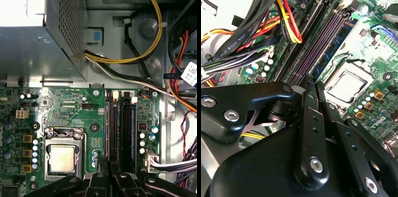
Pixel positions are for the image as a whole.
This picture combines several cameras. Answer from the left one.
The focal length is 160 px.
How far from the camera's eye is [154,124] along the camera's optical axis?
0.198 m

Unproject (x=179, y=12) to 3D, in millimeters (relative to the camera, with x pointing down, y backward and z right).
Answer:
(-110, -208, 103)

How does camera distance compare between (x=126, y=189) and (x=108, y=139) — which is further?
(x=108, y=139)

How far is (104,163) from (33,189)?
118mm

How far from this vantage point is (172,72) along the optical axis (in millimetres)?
177

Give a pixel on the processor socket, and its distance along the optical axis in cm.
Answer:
[63, 157], 19.5 cm

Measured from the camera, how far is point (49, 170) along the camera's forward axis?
0.197 meters

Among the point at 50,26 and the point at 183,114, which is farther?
the point at 183,114

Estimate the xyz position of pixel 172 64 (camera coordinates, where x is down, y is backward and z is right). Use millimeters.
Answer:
(-30, -141, 65)

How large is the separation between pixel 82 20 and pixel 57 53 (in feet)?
0.288

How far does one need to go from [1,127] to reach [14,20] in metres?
0.181

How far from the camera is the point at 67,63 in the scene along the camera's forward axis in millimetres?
123

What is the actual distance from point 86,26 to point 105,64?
5.5cm

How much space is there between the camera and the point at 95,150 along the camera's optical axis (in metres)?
0.199

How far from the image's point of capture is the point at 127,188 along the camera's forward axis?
0.291 ft

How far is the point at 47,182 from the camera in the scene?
0.198 m

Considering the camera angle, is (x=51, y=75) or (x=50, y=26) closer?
(x=50, y=26)

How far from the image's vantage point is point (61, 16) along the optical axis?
3.43 inches
